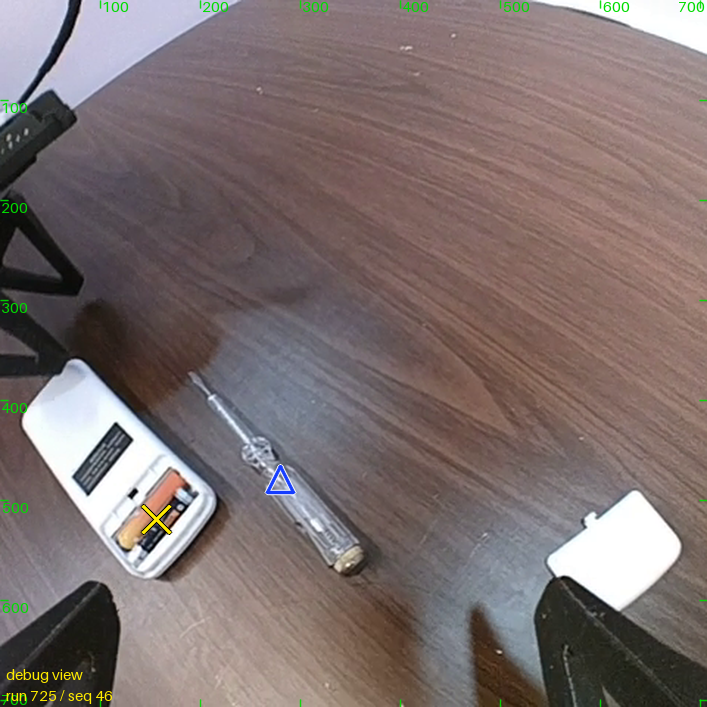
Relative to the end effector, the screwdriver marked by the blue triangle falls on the left.
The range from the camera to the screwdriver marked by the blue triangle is 21 centimeters.
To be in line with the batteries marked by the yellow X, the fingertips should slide 7 centimeters left.
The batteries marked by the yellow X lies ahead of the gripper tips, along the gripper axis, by 9 centimeters.
